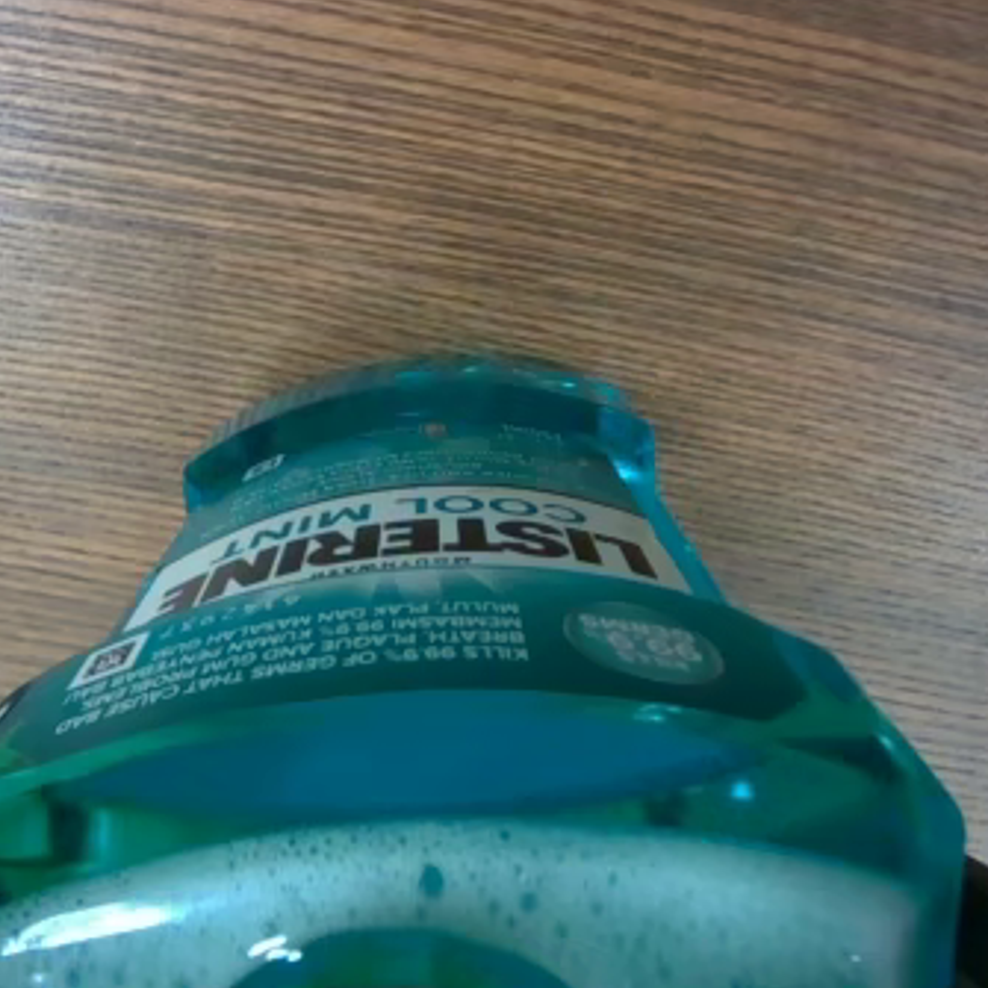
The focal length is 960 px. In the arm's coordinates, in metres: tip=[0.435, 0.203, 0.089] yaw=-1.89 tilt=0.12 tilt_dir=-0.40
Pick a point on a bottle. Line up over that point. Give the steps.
Bottle: pixel (440, 794)
Going straight down, the gripper lands at: (407, 542)
Error right in the image ≈ 0.002 m
Error up in the image ≈ 0.028 m (as if seen from straight overhead; perspective puts the point's pixel below the landing spot)
Image right, in the arm's axes = (cos(yaw), sin(yaw)) = (cos(-1.89), sin(-1.89)) = (-0.314, -0.949)
Image up, in the arm's axes = (-sin(yaw), cos(yaw)) = (0.949, -0.314)
Move = error right × image right + error up × image up = 0.002 × (-0.314, -0.949) + 0.028 × (0.949, -0.314) = (0.026, -0.011) m
Goal = tip + move = (0.435, 0.203) + (0.026, -0.011) = (0.461, 0.192) m
Length of the move = √(0.026² + (-0.011)²) = 0.028 m
Lined up to begin with (within 0.02 m)? 0.028 ≥ 0.02, so no
